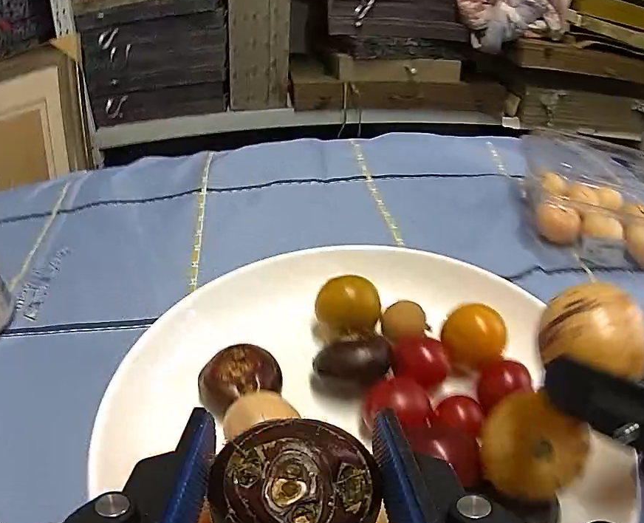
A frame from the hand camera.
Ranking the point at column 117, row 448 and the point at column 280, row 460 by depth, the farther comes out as the point at column 117, row 448.
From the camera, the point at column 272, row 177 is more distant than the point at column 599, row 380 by 32.6 centimeters.
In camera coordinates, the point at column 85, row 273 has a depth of 32.2 centimeters.
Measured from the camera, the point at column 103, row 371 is 24.5 centimeters away.
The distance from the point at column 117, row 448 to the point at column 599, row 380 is 18.9 centimeters.
